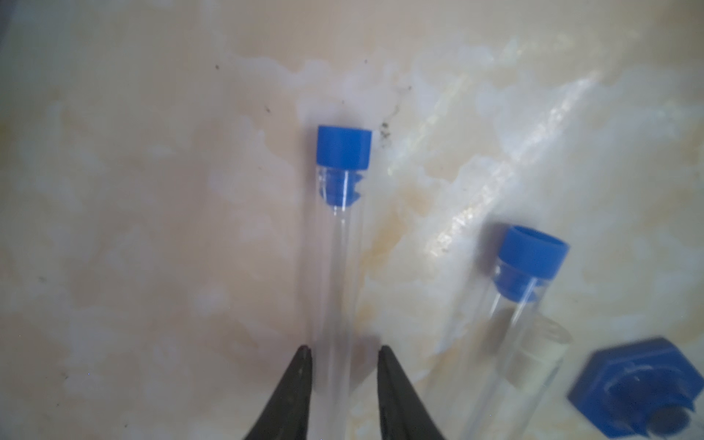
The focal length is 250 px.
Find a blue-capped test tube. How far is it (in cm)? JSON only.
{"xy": [333, 364], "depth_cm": 10.0}
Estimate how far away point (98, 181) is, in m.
0.086
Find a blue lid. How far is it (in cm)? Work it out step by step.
Location: (348, 158)
Endpoints: (317, 145), (369, 151)
Size in the image = √((369 − 317)² + (151 − 145)²) = 52 px
Physical size ≈ 1.5 cm
Depth = focal length × physical size / size in the image = 250 × 1.5 / 52 = 7.2 cm
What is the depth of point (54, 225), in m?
0.092
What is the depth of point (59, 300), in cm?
10.2
